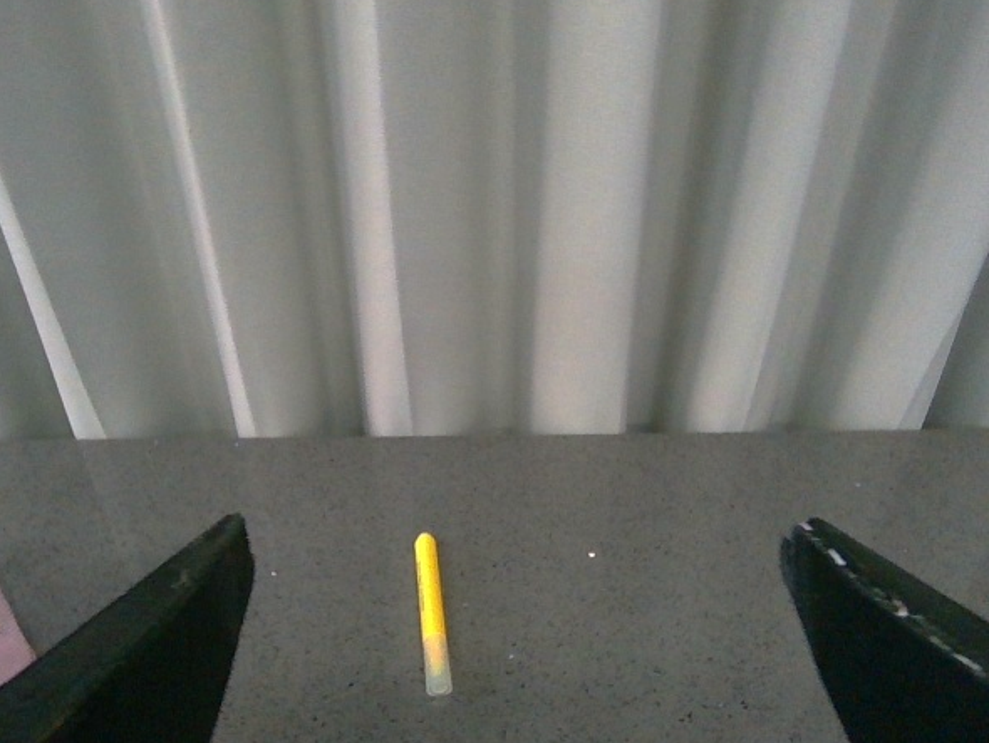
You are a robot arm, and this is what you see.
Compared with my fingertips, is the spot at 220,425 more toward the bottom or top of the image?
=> The spot at 220,425 is closer to the top edge than the fingertips.
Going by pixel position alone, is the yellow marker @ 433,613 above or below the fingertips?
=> In the 2D image, the yellow marker @ 433,613 is below the fingertips.
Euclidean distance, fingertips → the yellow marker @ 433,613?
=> My estimate: 14.5 inches.
